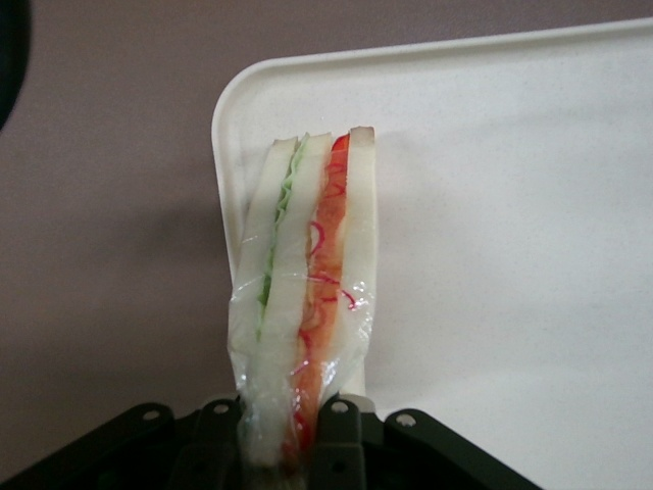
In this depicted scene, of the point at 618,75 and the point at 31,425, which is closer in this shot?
the point at 618,75

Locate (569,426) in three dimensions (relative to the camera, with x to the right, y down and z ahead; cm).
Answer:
(13.5, 9.9, 22.1)

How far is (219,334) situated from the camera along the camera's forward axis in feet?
0.744

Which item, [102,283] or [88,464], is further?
[102,283]

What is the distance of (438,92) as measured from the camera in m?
0.187

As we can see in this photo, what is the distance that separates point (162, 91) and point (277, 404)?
165mm

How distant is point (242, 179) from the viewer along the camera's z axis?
201mm

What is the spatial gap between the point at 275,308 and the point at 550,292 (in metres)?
0.152

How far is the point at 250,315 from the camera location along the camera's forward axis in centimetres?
13.2

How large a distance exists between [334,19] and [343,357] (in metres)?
0.154

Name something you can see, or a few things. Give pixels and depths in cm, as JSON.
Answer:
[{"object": "plastic-wrapped sandwich", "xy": [307, 287], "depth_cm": 13.3}, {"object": "tray", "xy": [510, 204], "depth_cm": 19.6}]

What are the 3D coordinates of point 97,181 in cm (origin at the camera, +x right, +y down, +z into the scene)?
(-12.5, -3.7, 21.2)

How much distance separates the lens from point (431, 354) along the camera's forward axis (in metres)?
0.218

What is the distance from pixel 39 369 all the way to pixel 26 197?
106 mm

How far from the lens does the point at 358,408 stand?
11.5 centimetres

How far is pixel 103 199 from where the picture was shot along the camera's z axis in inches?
8.42

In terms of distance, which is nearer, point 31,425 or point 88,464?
point 88,464

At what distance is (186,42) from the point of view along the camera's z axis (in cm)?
19.2
